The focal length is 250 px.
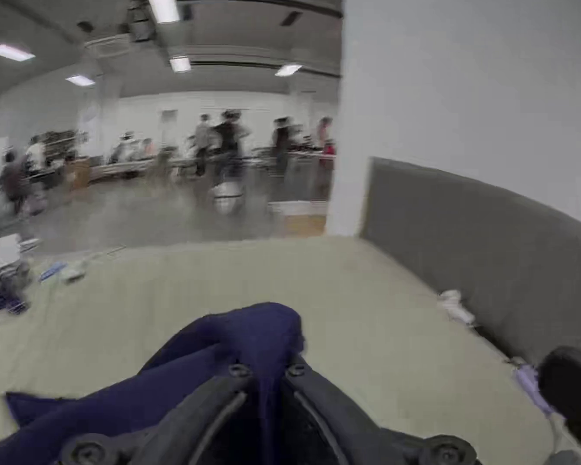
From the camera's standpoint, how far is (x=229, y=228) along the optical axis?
9.010 ft

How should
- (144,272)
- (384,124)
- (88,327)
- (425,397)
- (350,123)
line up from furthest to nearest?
(350,123) > (384,124) > (144,272) > (88,327) > (425,397)

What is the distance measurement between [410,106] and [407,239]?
50.4cm

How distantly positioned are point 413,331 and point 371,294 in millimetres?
189

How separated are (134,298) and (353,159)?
3.657 ft

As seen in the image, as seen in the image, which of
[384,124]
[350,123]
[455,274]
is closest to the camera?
[455,274]

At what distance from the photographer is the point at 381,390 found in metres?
0.391

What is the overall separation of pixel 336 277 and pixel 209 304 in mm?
421

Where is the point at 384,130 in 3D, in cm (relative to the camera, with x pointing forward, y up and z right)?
(95.7, 43.5, 40.3)

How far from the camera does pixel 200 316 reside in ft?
1.823

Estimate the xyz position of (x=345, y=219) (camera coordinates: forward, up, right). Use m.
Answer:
(1.273, 0.072, 0.289)

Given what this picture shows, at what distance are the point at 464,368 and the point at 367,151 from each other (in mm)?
950

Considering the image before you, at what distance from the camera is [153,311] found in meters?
0.542

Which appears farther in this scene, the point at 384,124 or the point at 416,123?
the point at 384,124

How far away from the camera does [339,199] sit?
1.328 m

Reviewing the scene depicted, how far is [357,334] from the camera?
551 millimetres

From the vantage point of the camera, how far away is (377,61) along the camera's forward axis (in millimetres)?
933

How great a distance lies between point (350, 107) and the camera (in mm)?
1183

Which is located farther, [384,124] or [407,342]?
[384,124]

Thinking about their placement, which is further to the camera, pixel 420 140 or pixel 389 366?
pixel 420 140

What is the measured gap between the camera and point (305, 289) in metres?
0.725

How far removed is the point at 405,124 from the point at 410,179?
240mm

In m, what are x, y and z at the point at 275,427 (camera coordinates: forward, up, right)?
(0.079, -0.079, -0.005)
